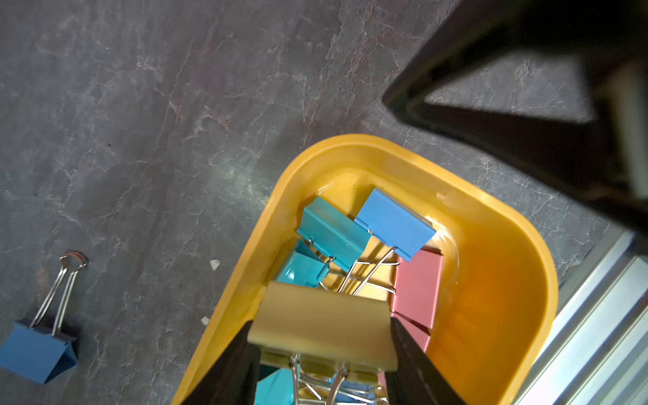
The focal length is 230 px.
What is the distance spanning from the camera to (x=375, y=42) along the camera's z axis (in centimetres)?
18.6

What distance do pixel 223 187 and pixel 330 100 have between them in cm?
11.6

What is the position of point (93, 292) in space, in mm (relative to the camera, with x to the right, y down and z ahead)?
(-212, 80, 211)

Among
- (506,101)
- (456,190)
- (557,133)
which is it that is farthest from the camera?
(506,101)

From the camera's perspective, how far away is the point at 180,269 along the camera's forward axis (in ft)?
0.67

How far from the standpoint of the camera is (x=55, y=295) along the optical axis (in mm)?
214

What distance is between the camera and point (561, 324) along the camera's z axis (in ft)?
0.60

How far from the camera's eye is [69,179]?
0.684 ft

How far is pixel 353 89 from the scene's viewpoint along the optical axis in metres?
0.19

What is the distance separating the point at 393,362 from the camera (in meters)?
0.07

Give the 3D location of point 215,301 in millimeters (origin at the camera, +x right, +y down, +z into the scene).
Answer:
(-95, 84, 202)

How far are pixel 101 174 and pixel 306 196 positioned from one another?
19.1 centimetres

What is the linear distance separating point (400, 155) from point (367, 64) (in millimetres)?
105

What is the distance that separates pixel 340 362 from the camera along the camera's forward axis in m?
0.08

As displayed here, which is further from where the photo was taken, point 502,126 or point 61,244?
point 61,244

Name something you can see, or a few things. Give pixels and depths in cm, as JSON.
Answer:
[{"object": "box", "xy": [519, 245], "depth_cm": 12.8}, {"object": "yellow clip", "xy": [316, 312], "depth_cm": 8.5}]

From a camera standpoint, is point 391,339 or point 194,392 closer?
point 194,392

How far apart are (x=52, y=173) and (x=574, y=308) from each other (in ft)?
1.52
